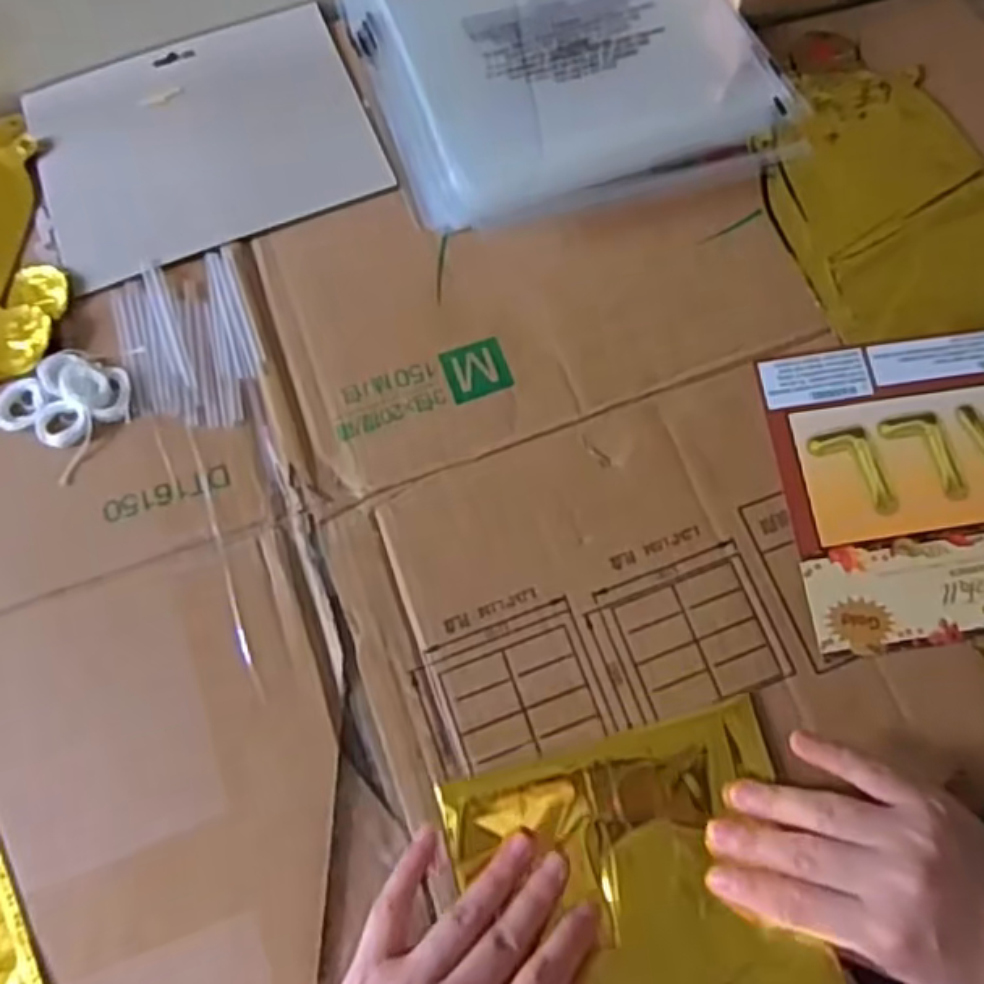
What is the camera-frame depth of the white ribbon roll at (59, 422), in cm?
50.1
